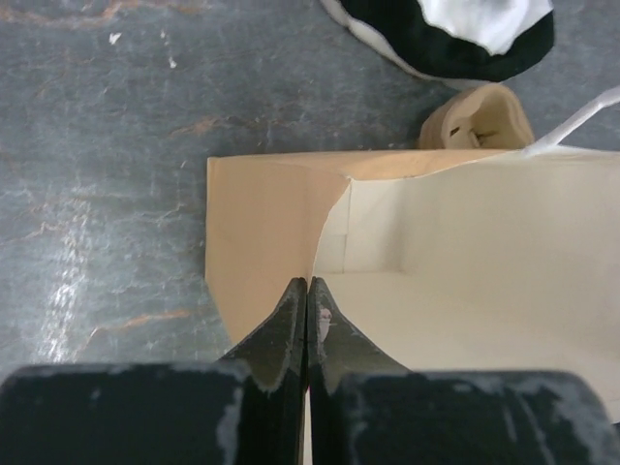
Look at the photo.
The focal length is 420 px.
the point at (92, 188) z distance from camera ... 13.6in
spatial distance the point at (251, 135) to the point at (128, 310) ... 7.5in
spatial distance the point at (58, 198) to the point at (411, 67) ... 13.3in
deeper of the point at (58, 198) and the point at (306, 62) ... The point at (306, 62)
